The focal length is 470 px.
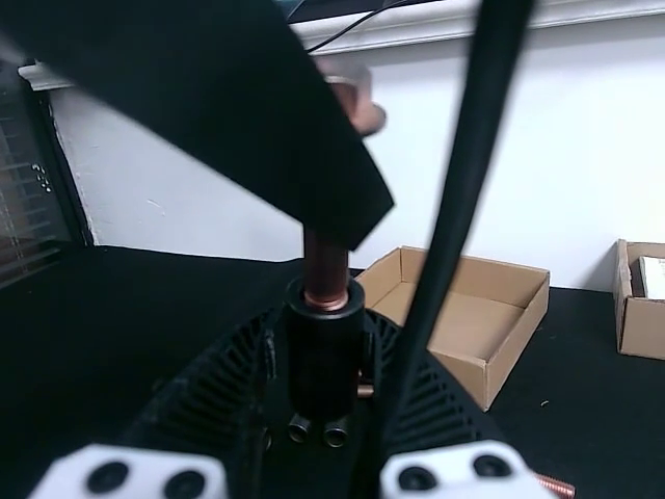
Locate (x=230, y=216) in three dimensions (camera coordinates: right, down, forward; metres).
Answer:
(-0.128, -0.033, 0.615)

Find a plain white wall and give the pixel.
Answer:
[582,135]

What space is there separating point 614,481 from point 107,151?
2.178 feet

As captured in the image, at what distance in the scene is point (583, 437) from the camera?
0.990 ft

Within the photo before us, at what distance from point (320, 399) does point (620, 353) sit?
0.341m

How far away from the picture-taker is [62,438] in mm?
360

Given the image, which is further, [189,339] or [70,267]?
[70,267]

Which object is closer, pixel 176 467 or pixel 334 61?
pixel 176 467

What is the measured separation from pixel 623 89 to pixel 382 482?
43.5cm

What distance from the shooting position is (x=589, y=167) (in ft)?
1.410

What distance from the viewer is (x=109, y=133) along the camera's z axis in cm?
64.3

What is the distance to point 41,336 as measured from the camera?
52.8 centimetres

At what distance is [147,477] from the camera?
71 millimetres

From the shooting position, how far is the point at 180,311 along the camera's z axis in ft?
1.743

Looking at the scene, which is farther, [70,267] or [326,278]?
[70,267]

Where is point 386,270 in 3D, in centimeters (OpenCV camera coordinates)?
(6.1, 3.0, 49.9)

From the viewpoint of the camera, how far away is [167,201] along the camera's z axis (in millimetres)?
648

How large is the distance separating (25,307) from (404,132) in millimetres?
525
